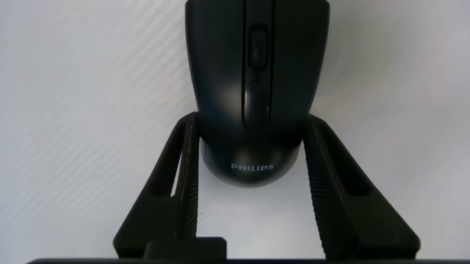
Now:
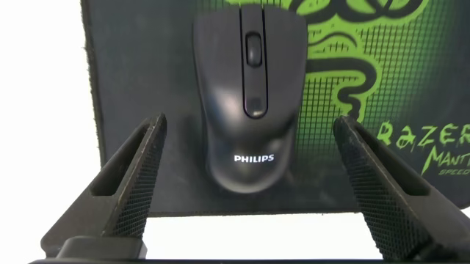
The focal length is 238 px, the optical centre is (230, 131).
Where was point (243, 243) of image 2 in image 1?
out of view
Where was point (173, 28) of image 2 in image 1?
out of view
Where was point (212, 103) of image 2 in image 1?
moved
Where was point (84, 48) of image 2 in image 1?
out of view
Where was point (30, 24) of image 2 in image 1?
out of view
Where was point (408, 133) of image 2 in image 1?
out of view
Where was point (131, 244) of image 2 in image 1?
on the gripper
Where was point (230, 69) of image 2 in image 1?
moved
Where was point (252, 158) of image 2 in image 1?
moved
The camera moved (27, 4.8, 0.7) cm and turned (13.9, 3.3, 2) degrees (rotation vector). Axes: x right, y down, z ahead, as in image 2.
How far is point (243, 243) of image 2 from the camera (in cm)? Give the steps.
Match in image 1: out of view, so can't triangulate
Depth by eye ≈ 17.9 cm
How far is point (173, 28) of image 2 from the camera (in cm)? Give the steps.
Match in image 1: out of view, so can't triangulate
Depth by eye ≈ 13.5 cm
